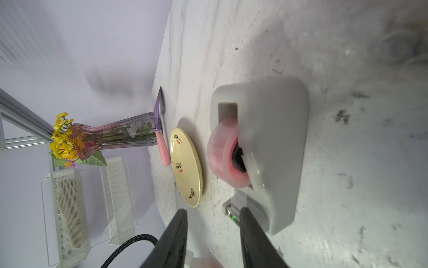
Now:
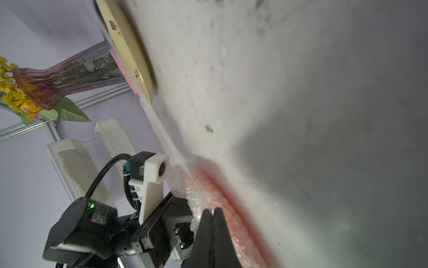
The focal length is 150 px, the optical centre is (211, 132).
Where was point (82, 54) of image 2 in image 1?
[128, 120]
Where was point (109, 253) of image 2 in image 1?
out of view
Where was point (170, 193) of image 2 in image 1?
out of view
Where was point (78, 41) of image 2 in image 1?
[121, 96]
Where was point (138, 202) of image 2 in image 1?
out of view
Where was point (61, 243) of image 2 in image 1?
out of view
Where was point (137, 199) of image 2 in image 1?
out of view
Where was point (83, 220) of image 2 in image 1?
out of view
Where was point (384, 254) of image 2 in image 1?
out of view
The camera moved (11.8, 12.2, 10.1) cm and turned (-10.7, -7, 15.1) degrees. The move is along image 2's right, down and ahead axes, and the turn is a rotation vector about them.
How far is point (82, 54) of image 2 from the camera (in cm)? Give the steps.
Same point in image 1: (128, 120)
Lens distortion: small, but non-square pixels can throw off triangulation
Depth ≈ 37.1 cm
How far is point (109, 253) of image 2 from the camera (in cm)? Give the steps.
Same point in image 1: out of view, so can't triangulate
Depth ≈ 21.6 cm
